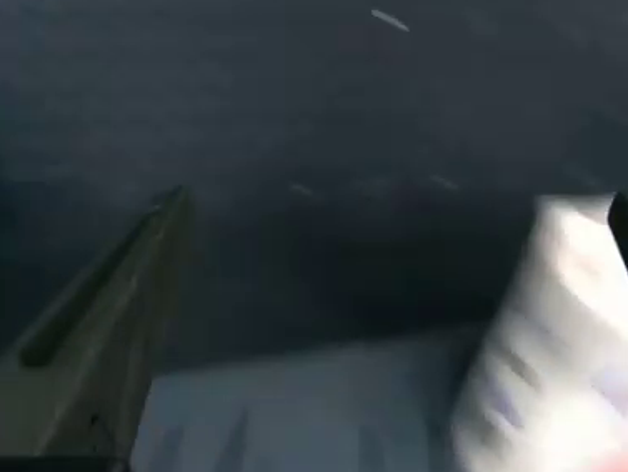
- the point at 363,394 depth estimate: 32.9 centimetres
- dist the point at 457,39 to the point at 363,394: 28.1 centimetres
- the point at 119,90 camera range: 40.3 centimetres
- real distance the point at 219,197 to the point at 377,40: 17.9 centimetres
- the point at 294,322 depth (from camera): 37.4 centimetres
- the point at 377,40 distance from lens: 41.3 centimetres
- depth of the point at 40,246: 44.8 centimetres
